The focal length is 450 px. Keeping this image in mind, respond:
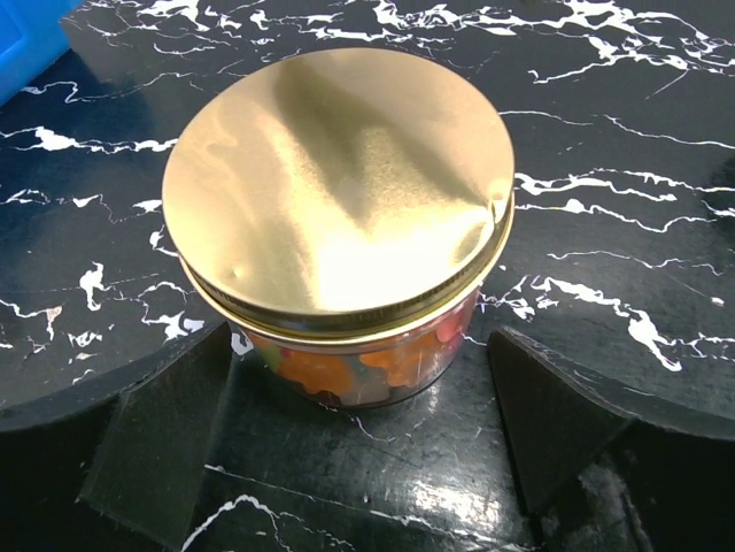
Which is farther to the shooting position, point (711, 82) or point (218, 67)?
point (218, 67)

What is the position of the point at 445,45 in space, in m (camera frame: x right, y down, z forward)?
(0.041, -0.128, 0.243)

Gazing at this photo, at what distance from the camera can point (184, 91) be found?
240mm

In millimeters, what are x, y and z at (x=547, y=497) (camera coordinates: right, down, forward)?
(42, 51, 104)

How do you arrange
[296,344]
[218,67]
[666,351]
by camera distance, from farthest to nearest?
[218,67]
[666,351]
[296,344]

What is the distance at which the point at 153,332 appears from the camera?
0.548 ft

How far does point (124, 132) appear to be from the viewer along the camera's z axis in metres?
0.227

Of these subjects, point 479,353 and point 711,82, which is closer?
point 479,353

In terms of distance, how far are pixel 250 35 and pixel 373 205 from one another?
0.224 m

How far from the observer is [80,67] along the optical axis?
0.853 feet

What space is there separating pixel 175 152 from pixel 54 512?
3.10 inches

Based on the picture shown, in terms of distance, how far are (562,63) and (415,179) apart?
18.2 centimetres

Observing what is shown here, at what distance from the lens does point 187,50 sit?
260mm

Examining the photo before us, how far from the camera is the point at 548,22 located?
24.7 centimetres

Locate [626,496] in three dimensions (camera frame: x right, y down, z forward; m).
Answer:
(0.043, 0.036, 0.074)

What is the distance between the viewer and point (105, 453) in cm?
7.0

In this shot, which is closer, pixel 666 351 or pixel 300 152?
pixel 300 152

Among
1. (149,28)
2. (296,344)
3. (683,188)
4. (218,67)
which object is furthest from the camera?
(149,28)

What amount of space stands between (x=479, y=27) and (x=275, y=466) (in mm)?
246

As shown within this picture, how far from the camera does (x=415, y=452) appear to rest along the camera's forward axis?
139 mm

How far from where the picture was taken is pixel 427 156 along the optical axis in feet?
0.327

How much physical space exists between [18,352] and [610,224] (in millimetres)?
233

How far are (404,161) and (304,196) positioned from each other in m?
0.023
